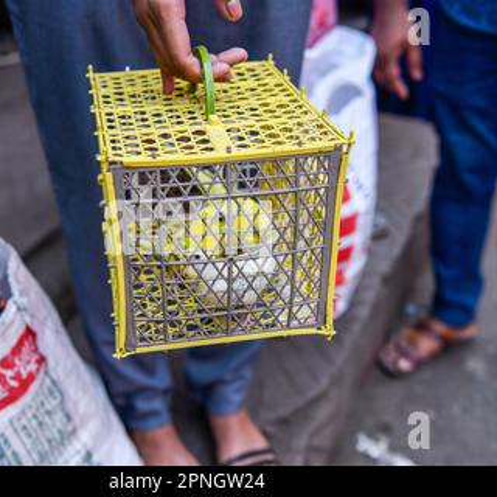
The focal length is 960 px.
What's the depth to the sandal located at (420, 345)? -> 1.85 metres
